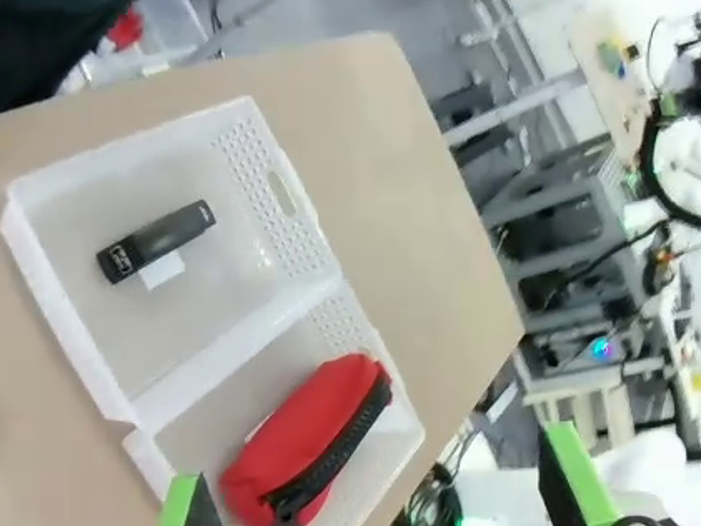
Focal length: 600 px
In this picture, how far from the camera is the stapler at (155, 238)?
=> roughly 20.4 inches
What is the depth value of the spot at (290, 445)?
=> roughly 21.3 inches
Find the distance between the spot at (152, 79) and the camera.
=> roughly 23.9 inches
